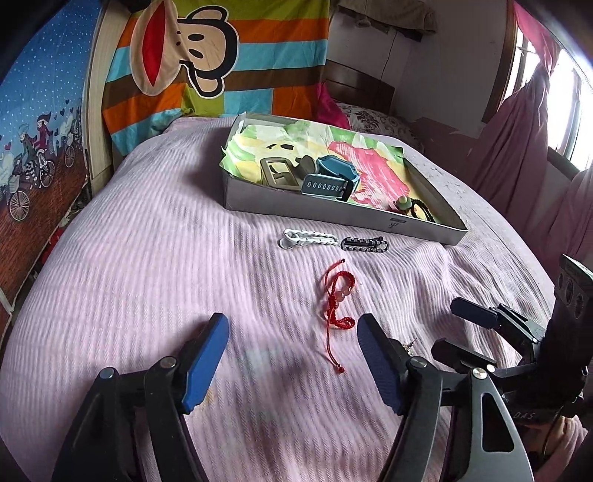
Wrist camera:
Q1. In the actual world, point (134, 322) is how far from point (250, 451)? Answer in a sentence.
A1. I get 0.081 m.

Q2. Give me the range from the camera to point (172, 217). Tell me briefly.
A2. Roughly 0.151 m from the viewpoint.

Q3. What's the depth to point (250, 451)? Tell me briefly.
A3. Close to 0.072 m.

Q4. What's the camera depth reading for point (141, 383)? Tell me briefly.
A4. 0.060 m or so.

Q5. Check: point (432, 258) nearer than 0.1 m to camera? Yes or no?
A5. No.

